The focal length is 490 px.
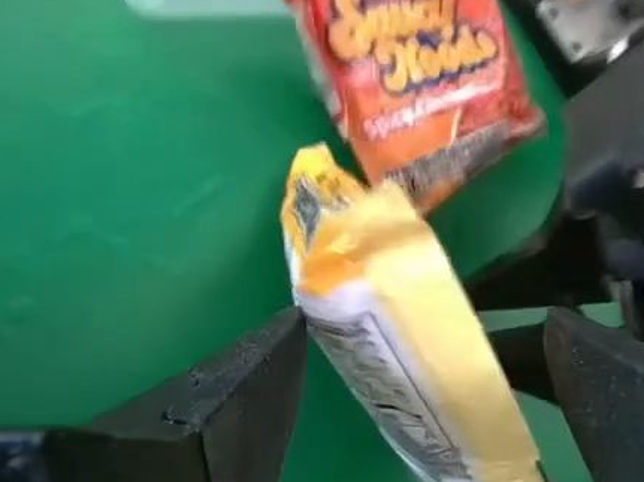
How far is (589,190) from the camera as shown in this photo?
0.391 feet

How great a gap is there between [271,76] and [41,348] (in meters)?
0.15

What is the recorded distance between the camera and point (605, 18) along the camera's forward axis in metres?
0.35

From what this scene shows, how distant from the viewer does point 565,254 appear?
0.638ft

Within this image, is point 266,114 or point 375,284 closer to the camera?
point 375,284

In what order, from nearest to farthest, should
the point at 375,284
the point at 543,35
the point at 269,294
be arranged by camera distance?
the point at 375,284 < the point at 269,294 < the point at 543,35

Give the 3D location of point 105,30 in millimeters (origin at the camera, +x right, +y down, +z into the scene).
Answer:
(-85, -84, 203)

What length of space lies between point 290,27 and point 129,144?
0.11 m

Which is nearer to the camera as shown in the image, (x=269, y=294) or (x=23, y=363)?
(x=23, y=363)

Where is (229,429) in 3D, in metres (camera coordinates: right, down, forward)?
(-0.012, 0.026, 0.068)

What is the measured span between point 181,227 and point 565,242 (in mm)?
154

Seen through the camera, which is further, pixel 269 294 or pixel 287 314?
pixel 269 294

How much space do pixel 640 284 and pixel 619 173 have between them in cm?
5.3

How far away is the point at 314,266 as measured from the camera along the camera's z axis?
0.348 feet

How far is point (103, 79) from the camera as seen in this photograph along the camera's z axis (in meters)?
0.20

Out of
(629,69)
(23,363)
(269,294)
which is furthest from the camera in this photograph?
(269,294)

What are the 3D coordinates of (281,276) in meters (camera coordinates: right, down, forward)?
(-0.016, 0.014, 0.198)

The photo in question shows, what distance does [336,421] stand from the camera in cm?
18.7

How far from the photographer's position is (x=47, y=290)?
163 millimetres

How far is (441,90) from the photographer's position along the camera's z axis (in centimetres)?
21.5

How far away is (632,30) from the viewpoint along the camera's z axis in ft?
1.10

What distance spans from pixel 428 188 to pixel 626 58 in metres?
0.10

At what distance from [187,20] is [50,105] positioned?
73mm
